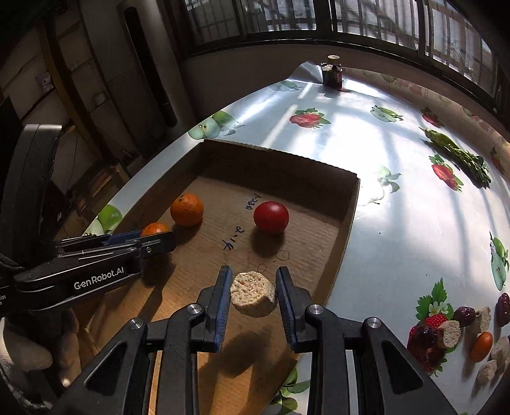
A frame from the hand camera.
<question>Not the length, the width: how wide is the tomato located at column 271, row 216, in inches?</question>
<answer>about 1.3 inches</answer>
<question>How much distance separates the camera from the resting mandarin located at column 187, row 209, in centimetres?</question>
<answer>about 18.7 centimetres</answer>
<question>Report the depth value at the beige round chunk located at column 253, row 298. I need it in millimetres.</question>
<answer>about 97 millimetres</answer>
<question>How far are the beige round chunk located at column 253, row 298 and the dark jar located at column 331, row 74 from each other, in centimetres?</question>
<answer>about 56.0 centimetres</answer>
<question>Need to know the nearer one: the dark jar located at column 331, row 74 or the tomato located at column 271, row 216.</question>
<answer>the tomato</answer>
